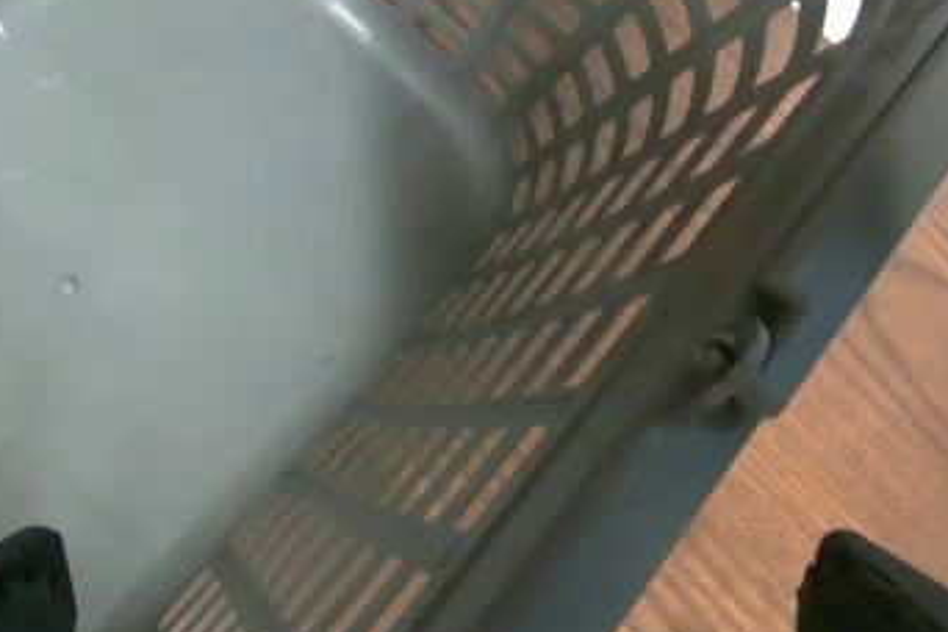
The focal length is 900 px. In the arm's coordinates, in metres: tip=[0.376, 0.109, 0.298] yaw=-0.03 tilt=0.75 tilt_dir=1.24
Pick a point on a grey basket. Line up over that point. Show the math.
Grey basket: at (297, 259)
Spot straight below the gripper: (244, 518)
Error right in the picture ~ 0.018 m
Error up in the picture ~ 0.108 m
Picture right, in the arm's axes = (cos(yaw), sin(yaw)) = (cos(-0.03), sin(-0.03)) = (1.000, -0.030)
Picture up, in the arm's axes = (-sin(yaw), cos(yaw)) = (0.030, 1.000)
Move = error right * picture right + error up * picture up = 0.018 * (1.000, -0.030) + 0.108 * (0.030, 1.000) = (0.021, 0.107) m
Goal = tip + move = (0.376, 0.109) + (0.021, 0.107) = (0.397, 0.216) m
Length of the move = sqrt(0.021**2 + 0.107**2) = 0.109 m
Lined up already (within 0.02 m)? 0.109 >= 0.02, so no
